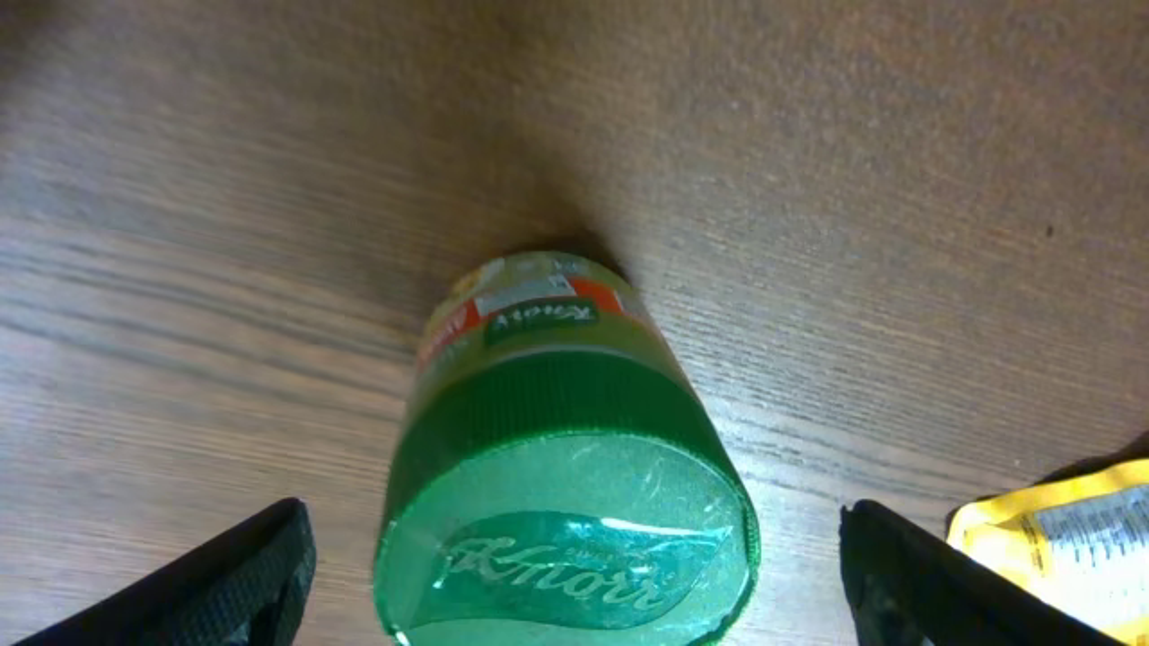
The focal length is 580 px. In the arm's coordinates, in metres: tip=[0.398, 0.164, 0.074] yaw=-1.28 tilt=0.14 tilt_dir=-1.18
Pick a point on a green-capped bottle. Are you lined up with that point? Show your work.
Green-capped bottle: pixel (568, 535)
Where the gripper would land: (568, 534)
Error right in the picture ≈ 0.000 m
Error up in the picture ≈ 0.002 m
Picture right, in the arm's axes = (cos(yaw), sin(yaw)) = (cos(-1.28), sin(-1.28)) = (0.287, -0.958)
Picture up, in the arm's axes = (-sin(yaw), cos(yaw)) = (0.958, 0.287)
Move = error right × picture right + error up × picture up = 0.000 × (0.287, -0.958) + 0.002 × (0.958, 0.287) = (0.002, 0.001) m
New position = tip + move = (0.398, 0.164) + (0.002, 0.001) = (0.400, 0.165) m
Length of the move = √(0.002² + 0.001²) = 0.002 m
Lined up (within 0.02 m)? 0.002 < 0.02, so yes
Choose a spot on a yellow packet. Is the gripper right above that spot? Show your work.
Yellow packet: pixel (1060, 535)
Where the gripper would land: (568, 534)
Error right in the picture ≈ 0.202 m
Error up in the picture ≈ -0.096 m
Picture right, in the arm's axes = (cos(yaw), sin(yaw)) = (cos(-1.28), sin(-1.28)) = (0.287, -0.958)
Picture up, in the arm's axes = (-sin(yaw), cos(yaw)) = (0.958, 0.287)
Move = error right × picture right + error up × picture up = 0.202 × (0.287, -0.958) + (-0.096) × (0.958, 0.287) = (-0.034, -0.221) m
New position = tip + move = (0.398, 0.164) + (-0.034, -0.221) = (0.364, -0.057) m
Length of the move = √((-0.034)² + (-0.221)²) = 0.224 m
Lined up (within 0.02 m)? 0.224 ≥ 0.02, so no
